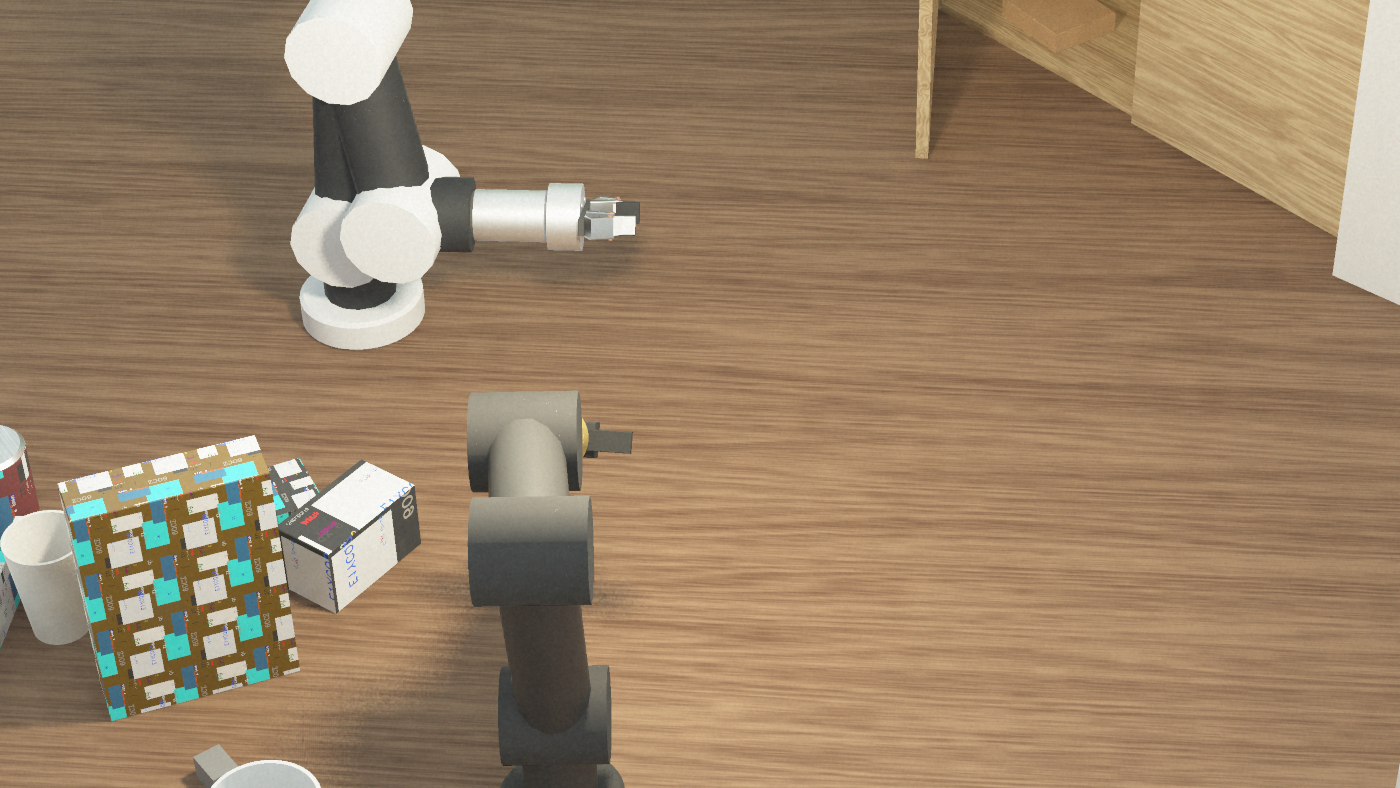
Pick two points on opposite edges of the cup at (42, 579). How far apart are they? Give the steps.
Real span ≈ 12.1 cm
Endpoints: (28, 514), (57, 644)
Span in pixels = √((57 - 28)² + (644 - 514)²) = 133 px
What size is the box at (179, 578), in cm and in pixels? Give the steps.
Real span ≈ 17.3 cm
Endpoints: (83, 602), (281, 553)
Span in pixels = √((281 - 83)² + (602 - 553)²) = 204 px
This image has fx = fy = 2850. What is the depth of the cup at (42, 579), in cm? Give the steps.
Depth = focal length · real span / span in pixels = 2850 · 12.1 / 133 = 259.3 cm
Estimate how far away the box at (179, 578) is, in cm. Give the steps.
Depth = focal length · real span / span in pixels = 2850 · 17.3 / 204 = 241.7 cm
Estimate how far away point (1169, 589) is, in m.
2.62
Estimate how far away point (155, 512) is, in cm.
240.2
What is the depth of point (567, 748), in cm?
230.4
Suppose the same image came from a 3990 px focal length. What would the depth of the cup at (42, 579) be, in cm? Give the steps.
Depth = focal length · real span / span in pixels = 3990 · 12.1 / 133 = 363.0 cm
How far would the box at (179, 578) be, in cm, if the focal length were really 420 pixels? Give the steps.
Depth = focal length · real span / span in pixels = 420 · 17.3 / 204 = 35.6 cm
